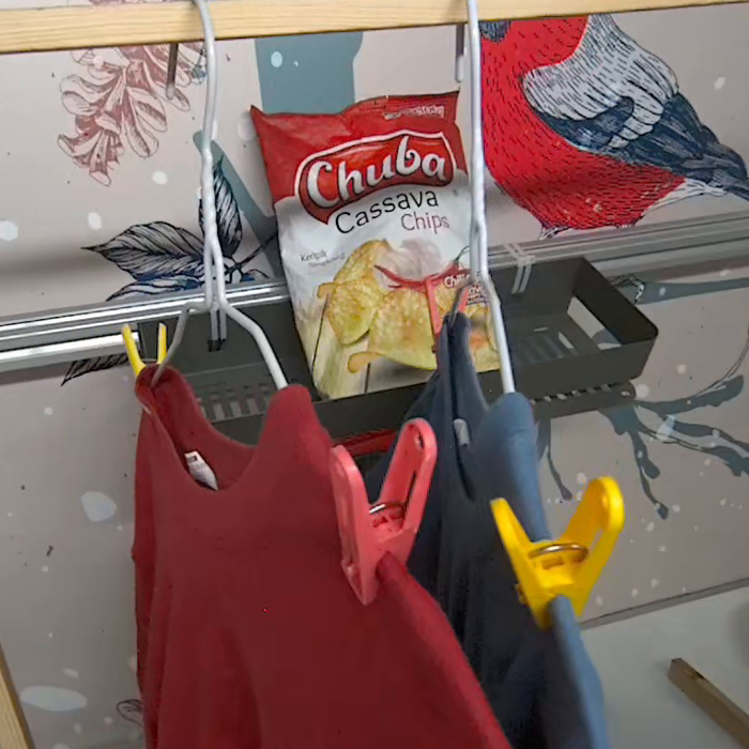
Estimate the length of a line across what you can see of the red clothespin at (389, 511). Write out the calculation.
Actual span: about 2.3 cm
Opposite edges: (338, 518), (424, 508)
Apparent span = sqrt((424 - 338)^2 + (518 - 508)^2) = 87 px
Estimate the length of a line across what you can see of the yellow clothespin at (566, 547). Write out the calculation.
Actual span: about 2.8 cm
Opposite edges: (513, 566), (621, 529)
Apparent span = sqrt((621 - 513)^2 + (566 - 529)^2) = 114 px
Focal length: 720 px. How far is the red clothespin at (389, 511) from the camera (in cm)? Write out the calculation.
Depth = focal length * actual span / apparent span = 720 * 2.3 / 87 = 19.0 cm
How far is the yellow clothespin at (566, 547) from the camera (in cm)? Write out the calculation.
Depth = focal length * actual span / apparent span = 720 * 2.8 / 114 = 17.7 cm
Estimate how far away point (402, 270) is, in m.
0.55
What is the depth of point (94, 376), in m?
0.64
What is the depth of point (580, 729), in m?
0.17
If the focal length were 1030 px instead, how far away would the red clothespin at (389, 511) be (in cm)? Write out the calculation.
Depth = focal length * actual span / apparent span = 1030 * 2.3 / 87 = 27.2 cm
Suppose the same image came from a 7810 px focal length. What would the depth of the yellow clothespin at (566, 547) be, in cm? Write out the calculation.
Depth = focal length * actual span / apparent span = 7810 * 2.8 / 114 = 191.8 cm
